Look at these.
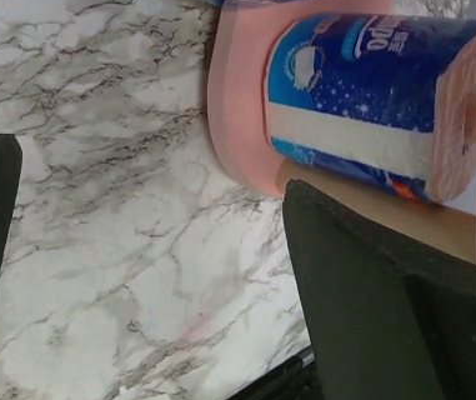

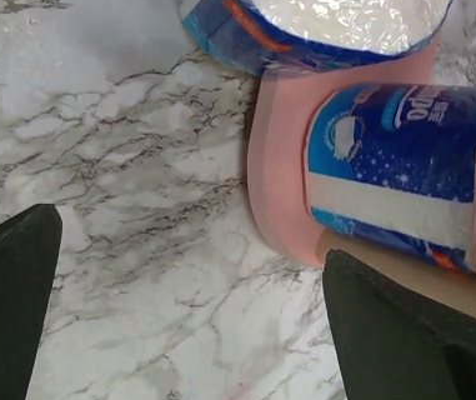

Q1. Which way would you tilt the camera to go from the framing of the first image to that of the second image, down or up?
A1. Up.

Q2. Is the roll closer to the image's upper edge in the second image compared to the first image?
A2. No.

